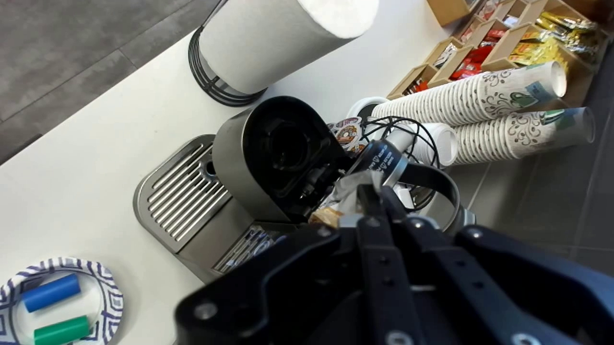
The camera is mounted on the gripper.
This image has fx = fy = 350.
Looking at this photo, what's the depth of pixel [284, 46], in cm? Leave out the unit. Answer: 46.6
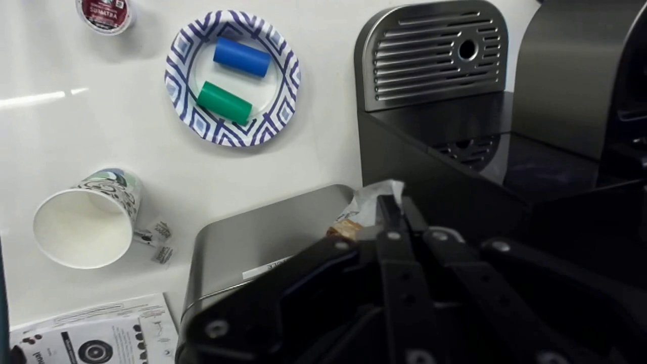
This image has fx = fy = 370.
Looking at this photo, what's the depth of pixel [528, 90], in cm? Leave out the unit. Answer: 30.5
